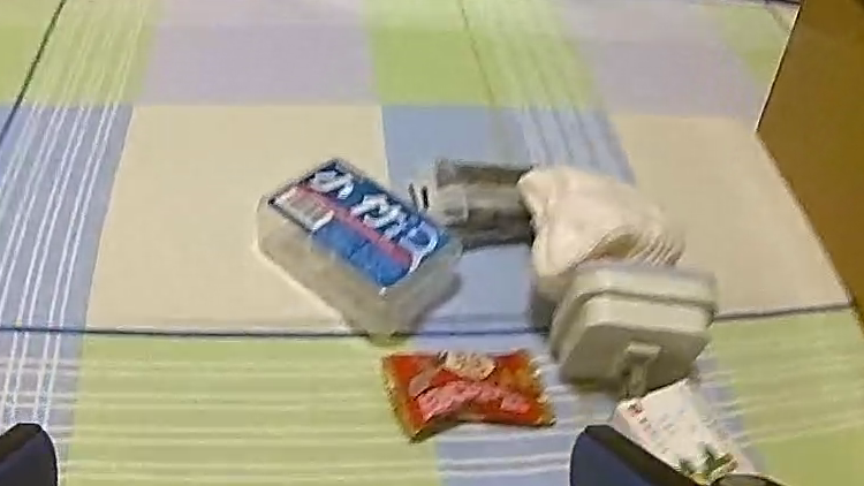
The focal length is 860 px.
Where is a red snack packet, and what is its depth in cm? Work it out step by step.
Location: (437, 392)
Edges: (464, 351), (471, 422)
Size in the image = √((471 − 464)² + (422 − 351)²) = 71 px
Real size ≈ 3.0 cm
Distance = focal length × real size ÷ size in the image = 860 × 3.0 ÷ 71 = 36.3 cm
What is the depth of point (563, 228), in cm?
36.5
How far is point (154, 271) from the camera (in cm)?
40.2
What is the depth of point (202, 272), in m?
0.403
